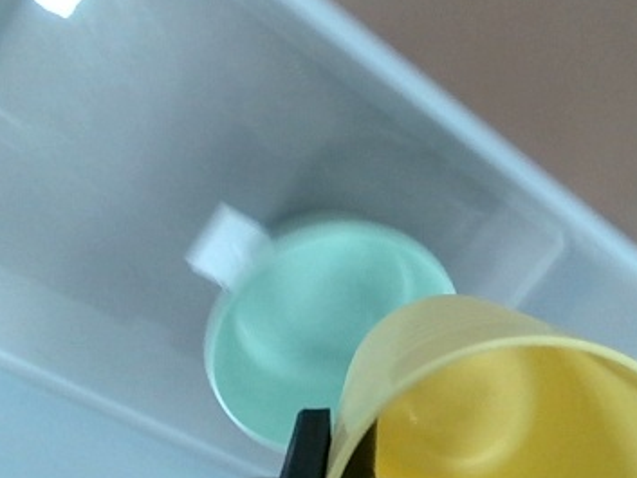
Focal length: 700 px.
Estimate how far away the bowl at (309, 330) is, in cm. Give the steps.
Real size ≈ 12.0 cm
Edges: (221, 407), (392, 231)
Size in pixels = √((392 − 221)² + (407 − 231)²) = 245 px
Distance = focal length × real size / size in pixels = 700 × 12.0 / 245 = 34.3 cm
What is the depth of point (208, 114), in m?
0.324
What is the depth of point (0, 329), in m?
0.334
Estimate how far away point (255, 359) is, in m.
0.370
